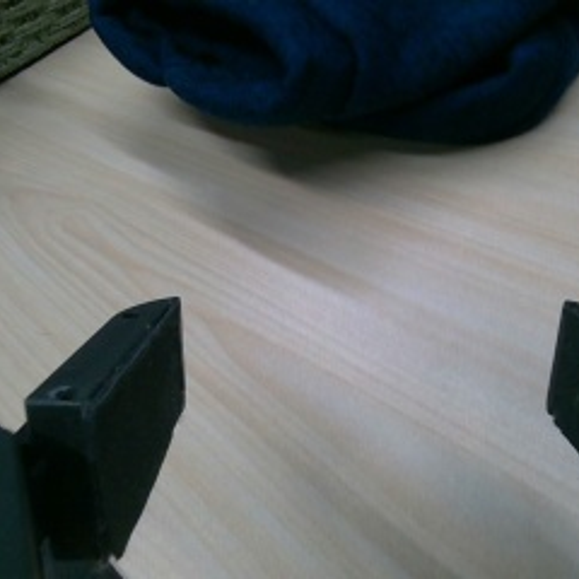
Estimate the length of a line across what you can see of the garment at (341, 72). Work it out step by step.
Real size: about 18.0 cm
Edge pixels: (133, 72), (577, 72)
Size in pixels = 577 - 133 = 444 px
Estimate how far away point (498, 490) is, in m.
0.123
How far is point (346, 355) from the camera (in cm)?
15.7
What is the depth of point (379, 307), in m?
0.165
